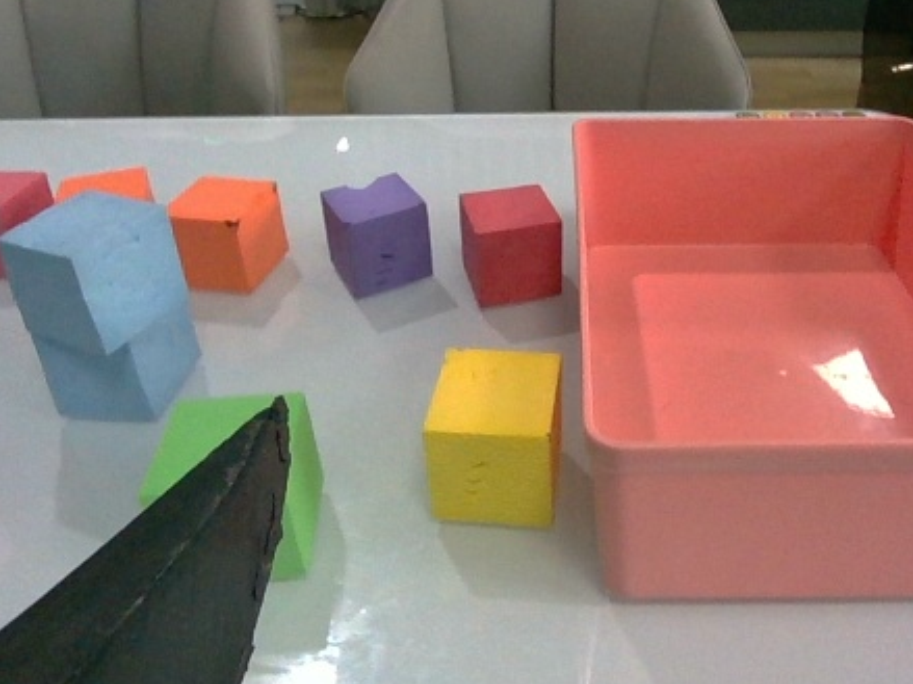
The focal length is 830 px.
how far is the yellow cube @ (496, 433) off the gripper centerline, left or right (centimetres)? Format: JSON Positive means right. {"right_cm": -2.5}
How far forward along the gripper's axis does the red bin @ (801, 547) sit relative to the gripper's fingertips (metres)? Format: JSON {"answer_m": 0.158}
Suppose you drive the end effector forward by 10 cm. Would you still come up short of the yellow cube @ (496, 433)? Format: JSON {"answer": true}
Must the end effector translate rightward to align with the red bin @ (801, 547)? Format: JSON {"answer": true}
